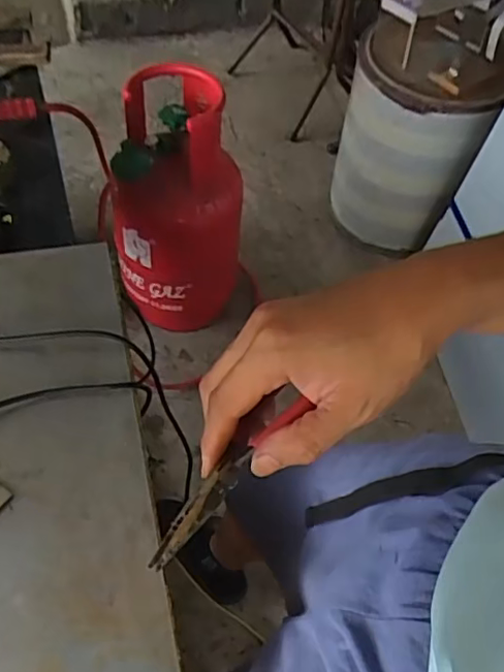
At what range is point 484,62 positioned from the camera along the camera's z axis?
1.663m

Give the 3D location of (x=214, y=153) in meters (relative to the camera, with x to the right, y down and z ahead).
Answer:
(-0.077, -0.351, 1.324)

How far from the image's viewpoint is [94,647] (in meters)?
0.458

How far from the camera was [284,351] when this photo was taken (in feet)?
0.987

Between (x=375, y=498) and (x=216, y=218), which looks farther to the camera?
(x=216, y=218)

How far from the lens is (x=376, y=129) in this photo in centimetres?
161.8

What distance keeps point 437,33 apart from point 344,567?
1.524 m

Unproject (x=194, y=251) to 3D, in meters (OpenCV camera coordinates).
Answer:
(-0.131, -0.177, 1.444)

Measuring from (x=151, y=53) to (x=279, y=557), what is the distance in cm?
215.5

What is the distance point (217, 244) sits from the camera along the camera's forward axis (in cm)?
145.4

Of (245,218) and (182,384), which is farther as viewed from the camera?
(245,218)

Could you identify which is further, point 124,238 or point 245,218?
point 245,218

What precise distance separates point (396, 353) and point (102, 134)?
208.6 centimetres

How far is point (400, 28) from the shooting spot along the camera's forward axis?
1640 millimetres

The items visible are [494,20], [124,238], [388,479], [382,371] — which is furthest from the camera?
[494,20]

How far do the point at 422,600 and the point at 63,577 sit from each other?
302 millimetres

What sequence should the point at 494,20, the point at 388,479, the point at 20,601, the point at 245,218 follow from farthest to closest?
the point at 245,218 > the point at 494,20 > the point at 388,479 > the point at 20,601

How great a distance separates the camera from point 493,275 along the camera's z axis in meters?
0.332

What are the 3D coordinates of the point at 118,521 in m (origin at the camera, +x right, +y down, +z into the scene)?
(-0.124, 0.173, 0.536)

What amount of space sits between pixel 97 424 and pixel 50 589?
6.64 inches

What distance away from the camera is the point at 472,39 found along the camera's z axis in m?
1.664

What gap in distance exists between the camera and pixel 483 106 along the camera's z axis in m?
1.587

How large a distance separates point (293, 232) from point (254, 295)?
11.81 inches
